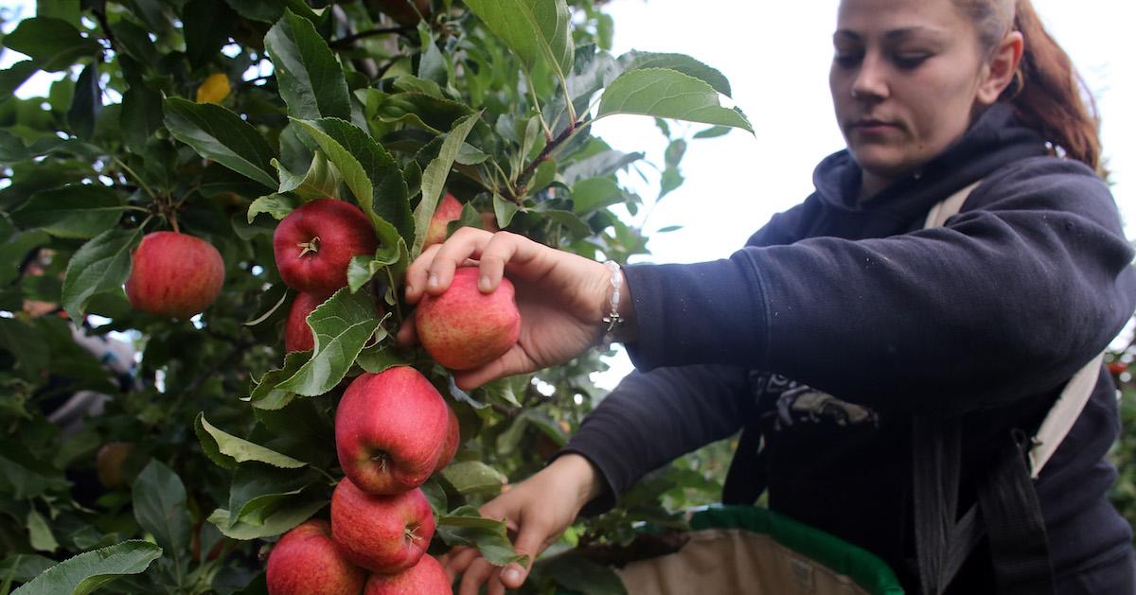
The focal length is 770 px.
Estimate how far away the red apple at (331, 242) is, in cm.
69.0
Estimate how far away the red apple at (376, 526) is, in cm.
67.0
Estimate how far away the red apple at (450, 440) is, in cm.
77.8
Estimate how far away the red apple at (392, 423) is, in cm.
65.1
